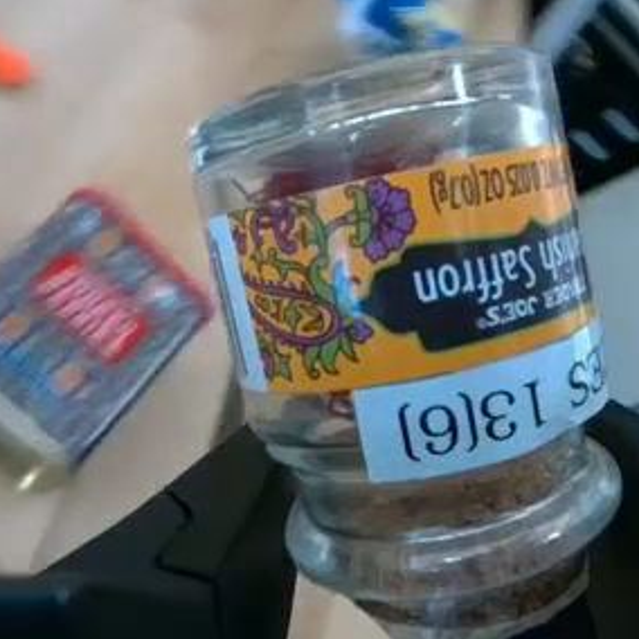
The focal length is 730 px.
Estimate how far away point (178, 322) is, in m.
0.256
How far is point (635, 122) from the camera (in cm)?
70.9
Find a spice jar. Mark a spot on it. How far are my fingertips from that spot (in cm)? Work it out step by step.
Where the fingertips would meet: at (427, 424), depth ~ 11.0 cm
Spice jar: at (385, 178), depth ~ 6.5 cm
Forward = object depth - fingertip depth = 6.5 - 11.0 = -4.5 cm
Right of the fingertips ~ -0.8 cm
Down from the fingertips ~ -3.0 cm
Distance = sqrt(forward**2 + right**2 + down**2) = sqrt((-4.5)**2 + (-0.8)**2 + (-3.0)**2) = 5.5 cm
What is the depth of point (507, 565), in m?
0.069
